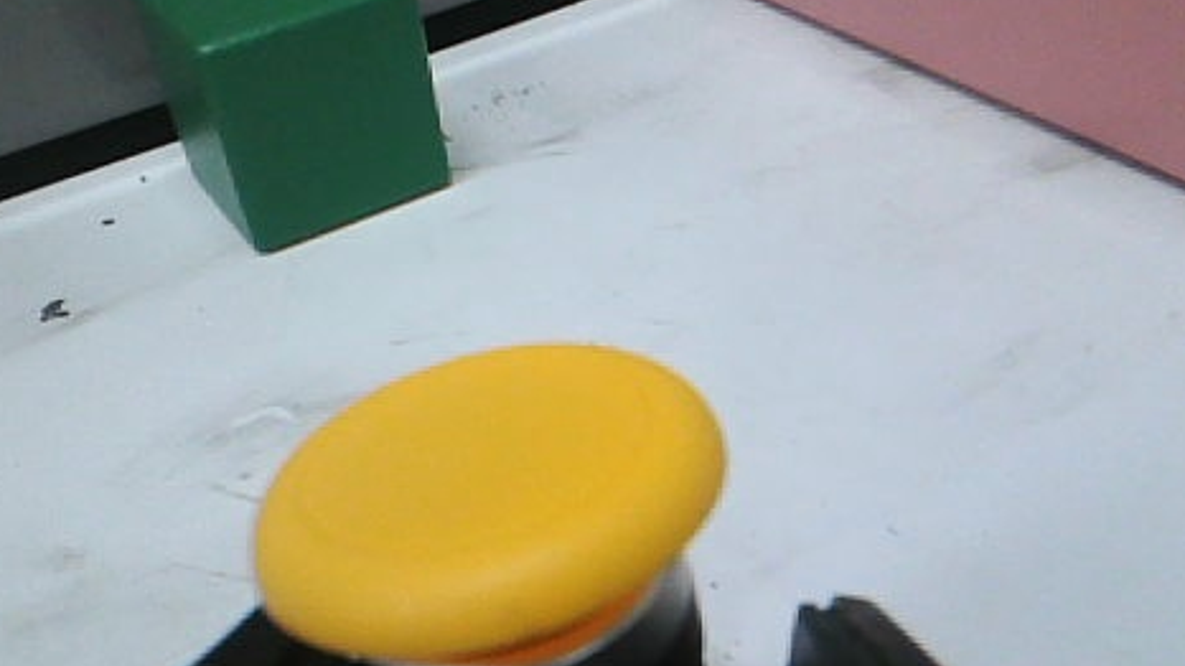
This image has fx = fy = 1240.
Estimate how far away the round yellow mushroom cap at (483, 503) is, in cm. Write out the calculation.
True size ≈ 3.9 cm
Edges: (256, 560), (720, 444)
Size in the image = √((720 - 256)² + (560 - 444)²) = 478 px
Distance from the camera = focal length × true size / size in the image = 1240 × 3.9 / 478 = 10.1 cm
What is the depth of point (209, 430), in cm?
23.4
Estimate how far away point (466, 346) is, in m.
0.25
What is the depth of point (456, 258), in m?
0.27
